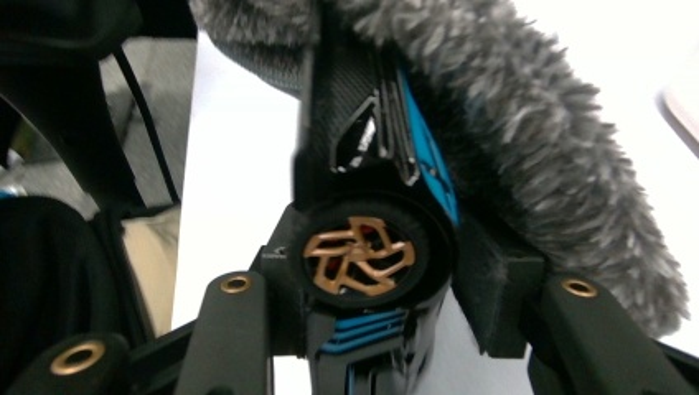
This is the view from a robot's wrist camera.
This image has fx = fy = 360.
<question>Estimate the distance that separates the black-and-blue cylindrical gadget @ (371, 247) and pixel (322, 356). I need it in m. Round it.</question>
<answer>Around 0.03 m.</answer>
<question>Estimate the real-world distance between pixel (497, 35) and pixel (462, 338). I need it in m. Round it.</question>
<answer>My estimate is 0.14 m.</answer>
<question>Depth estimate for the black-and-blue cylindrical gadget @ (371, 247), please. I need it in m. Round it.</question>
<answer>0.07 m.</answer>
<question>How far into the scene is pixel (32, 252), counting from the camera? I need it in m. Round it.</question>
<answer>0.26 m.</answer>
<question>Is pixel (531, 165) nearer to the camera than pixel (136, 137), or the other way round?</question>
<answer>It looks like pixel (531, 165) is nearer.</answer>
